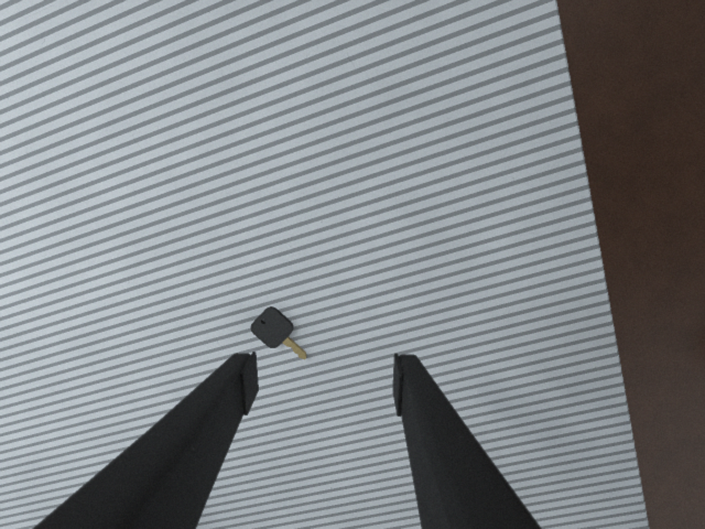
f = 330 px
- What move in the plane perpendicular to the gripper's axis makes the tool tip face pixel (145, 68) head-on? A rough figure will do. Use a full sentence.
- Getting the TCP in line with pixel (145, 68) takes 13 cm to the left and 14 cm up.
- How far are the fingers' ends from the key at (275, 331)? A rough figure will do. Use a full sentence.
- The gap from the gripper tips to the key at (275, 331) is around 14 cm.
- how much left or right till im lined up with pixel (467, 342)
A rough figure will do. Use a full sentence.
- Centering the tool tip on pixel (467, 342) calls for a sideways translation of 10 cm to the right.
- If you want to line up with pixel (67, 368), is it a left or a right move? Use a full sentence.
- Relative to the end effector, pixel (67, 368) falls on the left.
